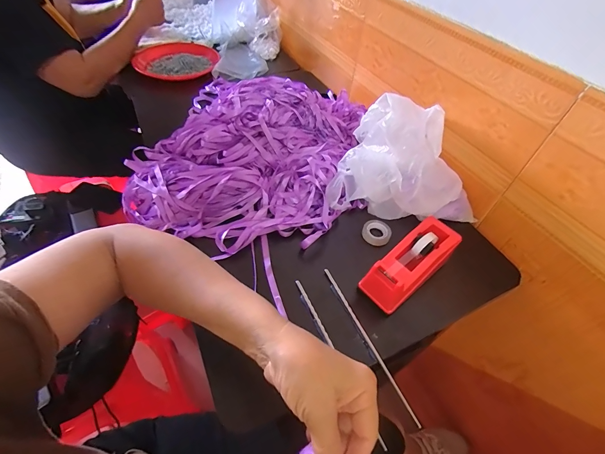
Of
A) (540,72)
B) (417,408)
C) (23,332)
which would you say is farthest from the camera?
(417,408)

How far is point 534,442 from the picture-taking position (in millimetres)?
651

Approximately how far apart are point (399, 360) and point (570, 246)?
379mm

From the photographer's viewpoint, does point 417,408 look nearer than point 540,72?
No

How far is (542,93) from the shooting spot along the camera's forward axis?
0.42 m

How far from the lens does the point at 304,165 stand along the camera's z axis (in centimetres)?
56.4

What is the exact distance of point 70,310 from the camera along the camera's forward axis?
279 millimetres

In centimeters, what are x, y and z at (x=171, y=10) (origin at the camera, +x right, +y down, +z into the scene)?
(-50.9, -83.8, 118.8)

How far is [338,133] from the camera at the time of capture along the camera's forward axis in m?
0.65

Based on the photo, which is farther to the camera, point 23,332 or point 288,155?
point 288,155

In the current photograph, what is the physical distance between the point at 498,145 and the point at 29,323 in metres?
0.62

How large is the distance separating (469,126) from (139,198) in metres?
0.59

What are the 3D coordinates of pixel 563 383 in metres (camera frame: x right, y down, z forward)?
(0.441, 0.264, 0.519)

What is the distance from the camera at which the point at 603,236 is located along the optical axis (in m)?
0.41

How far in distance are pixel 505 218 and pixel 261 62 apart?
80.7 cm

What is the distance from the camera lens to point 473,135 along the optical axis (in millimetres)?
531

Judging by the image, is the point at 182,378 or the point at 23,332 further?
the point at 182,378

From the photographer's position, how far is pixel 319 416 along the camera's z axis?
0.22 metres

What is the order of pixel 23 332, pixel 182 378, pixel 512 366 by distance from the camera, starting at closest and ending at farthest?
pixel 23 332, pixel 512 366, pixel 182 378

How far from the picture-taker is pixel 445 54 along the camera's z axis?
0.53 m

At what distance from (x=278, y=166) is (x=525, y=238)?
43.9 cm

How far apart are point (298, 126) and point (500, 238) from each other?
434 mm

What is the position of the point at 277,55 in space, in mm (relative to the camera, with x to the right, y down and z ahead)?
(-84, -574, 1025)
